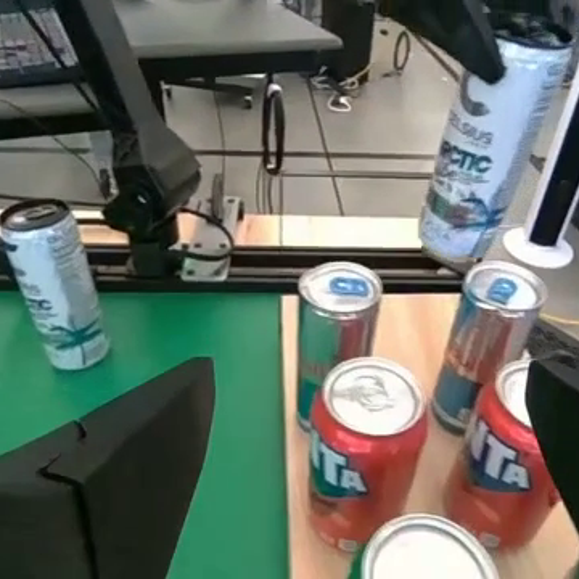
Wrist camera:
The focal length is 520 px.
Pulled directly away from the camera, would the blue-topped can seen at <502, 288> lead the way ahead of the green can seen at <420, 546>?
yes

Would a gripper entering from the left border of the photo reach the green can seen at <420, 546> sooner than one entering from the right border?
no

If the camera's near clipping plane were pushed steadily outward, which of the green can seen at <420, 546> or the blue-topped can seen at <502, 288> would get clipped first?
the green can

